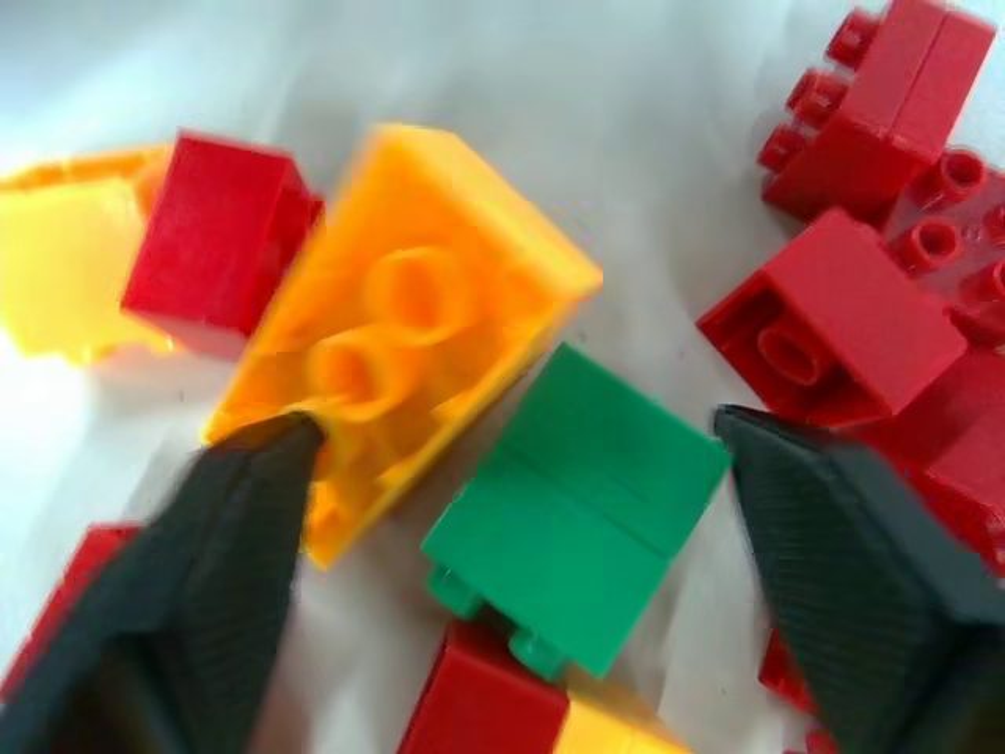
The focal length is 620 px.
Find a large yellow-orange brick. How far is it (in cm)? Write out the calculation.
Location: (434, 283)
Endpoints: (296, 263), (467, 424)
Span in the image = sqrt((467 - 296)^2 + (424 - 263)^2) = 235 px
Real span ≈ 3.5 cm
Depth = focal length * real span / span in the image = 620 * 3.5 / 235 = 9.2 cm
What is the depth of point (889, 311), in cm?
10.0
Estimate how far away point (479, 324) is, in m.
0.090
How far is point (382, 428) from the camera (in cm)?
9.7
